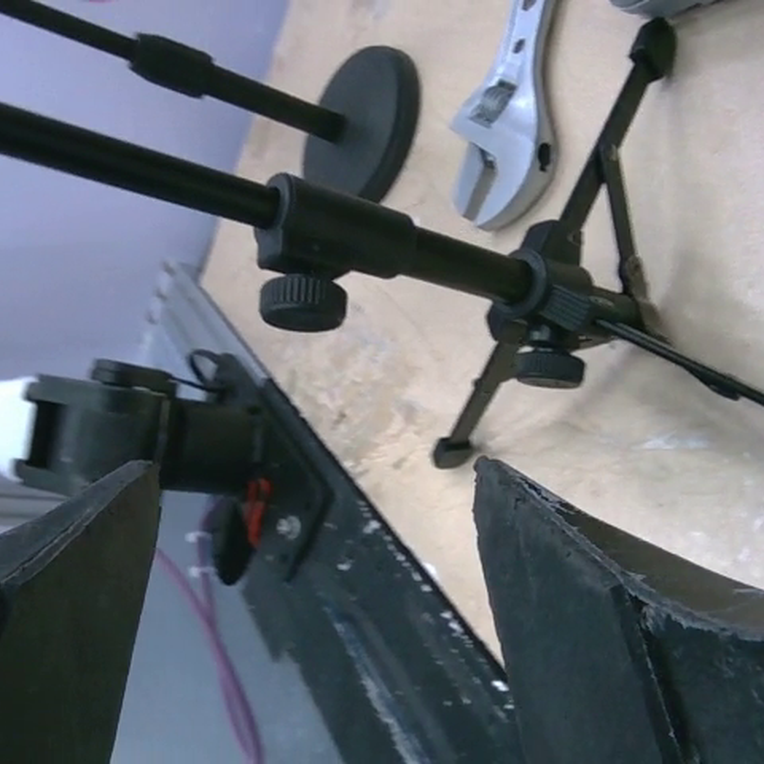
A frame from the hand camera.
Left or right: where is the adjustable wrench located at [500, 120] relative to the jaws? Use a full sentence. Answer: Aligning the TCP with the adjustable wrench located at [500, 120] requires a shift to the right.
Forward gap along the gripper's axis between gripper tips and the adjustable wrench located at [500, 120]? Use a full sentence. Answer: The fingertips would draw level with the adjustable wrench located at [500, 120] after a forward move of 0.22 meters.
